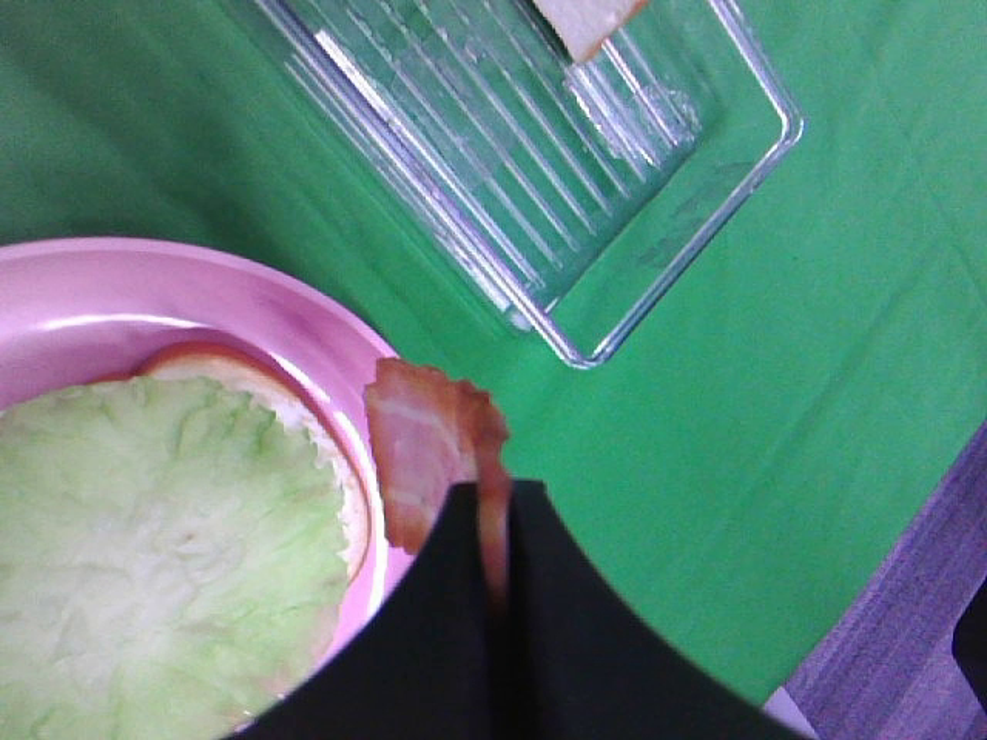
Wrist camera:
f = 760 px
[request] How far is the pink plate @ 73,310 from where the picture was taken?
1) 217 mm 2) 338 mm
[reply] 1) 217 mm
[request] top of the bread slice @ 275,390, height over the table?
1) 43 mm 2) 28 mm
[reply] 2) 28 mm
